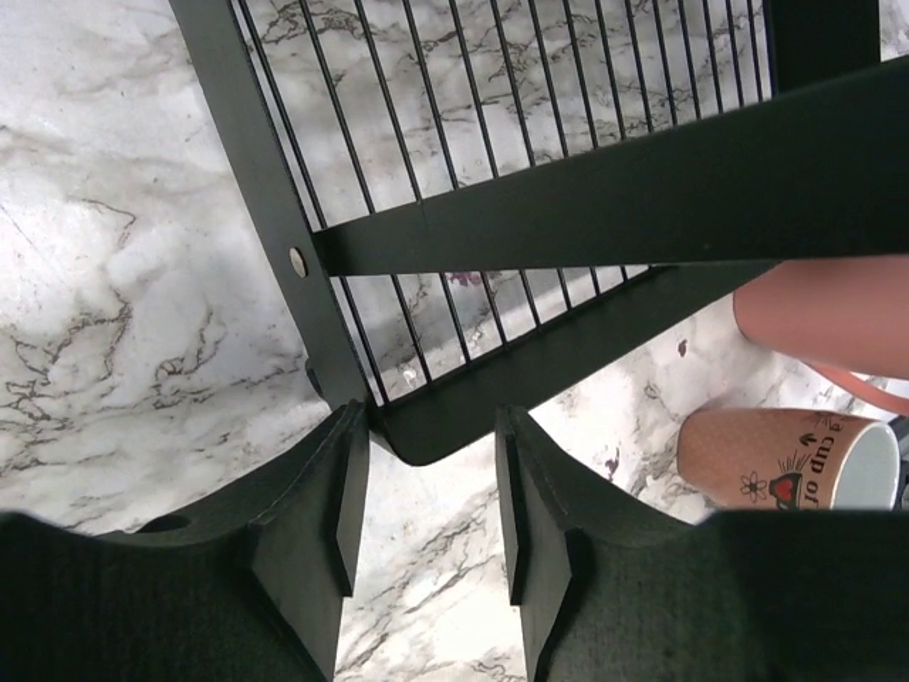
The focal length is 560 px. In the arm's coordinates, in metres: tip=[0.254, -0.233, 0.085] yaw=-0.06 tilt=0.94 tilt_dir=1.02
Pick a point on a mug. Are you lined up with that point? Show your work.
Mug: pixel (746, 458)
Going straight down, the gripper lands at: (338, 386)
Offset right in the image ≈ 0.193 m
Offset up in the image ≈ -0.047 m
Image right, in the arm's axes = (cos(yaw), sin(yaw)) = (cos(-0.06), sin(-0.06)) = (0.998, -0.060)
Image up, in the arm's axes = (-sin(yaw), cos(yaw)) = (0.060, 0.998)
Move = offset right × image right + offset up × image up = 0.193 × (0.998, -0.060) + (-0.047) × (0.060, 0.998) = (0.190, -0.058) m
New position = tip + move = (0.254, -0.233) + (0.190, -0.058) = (0.444, -0.291) m
Length of the move = √(0.190² + (-0.058)²) = 0.199 m
Lined up (within 0.02 m)? 0.199 ≥ 0.02, so no
